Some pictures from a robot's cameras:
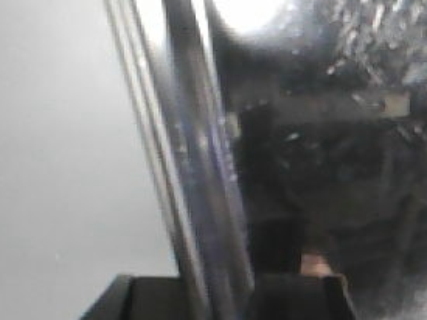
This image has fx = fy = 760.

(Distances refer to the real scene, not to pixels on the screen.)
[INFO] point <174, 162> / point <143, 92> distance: 4.2 cm
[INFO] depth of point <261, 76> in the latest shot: 14.5 cm
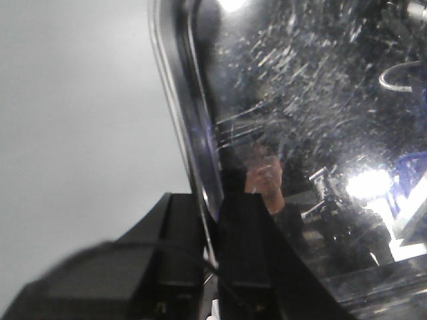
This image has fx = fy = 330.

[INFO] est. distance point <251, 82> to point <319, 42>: 3.4 cm
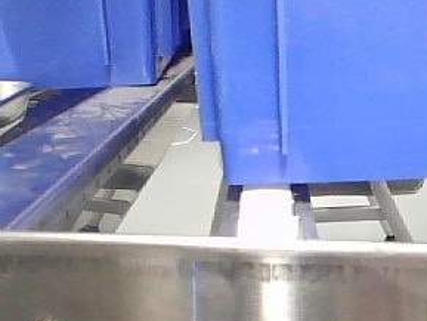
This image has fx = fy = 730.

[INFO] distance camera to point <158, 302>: 19.5 cm
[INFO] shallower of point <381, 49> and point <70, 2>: Point <381, 49>
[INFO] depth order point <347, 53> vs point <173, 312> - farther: Point <347, 53>
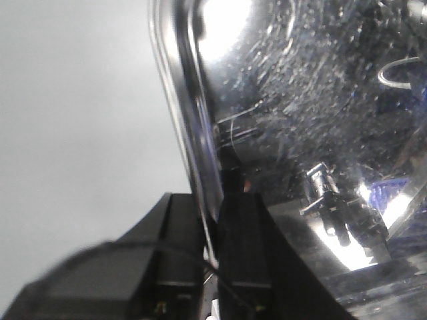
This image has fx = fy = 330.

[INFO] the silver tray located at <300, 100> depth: 15.1 cm
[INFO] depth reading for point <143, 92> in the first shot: 17.7 cm
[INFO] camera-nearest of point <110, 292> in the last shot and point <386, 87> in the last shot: Point <110, 292> in the last shot
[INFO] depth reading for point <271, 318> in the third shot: 19.5 cm
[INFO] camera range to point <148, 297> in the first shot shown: 11.5 cm
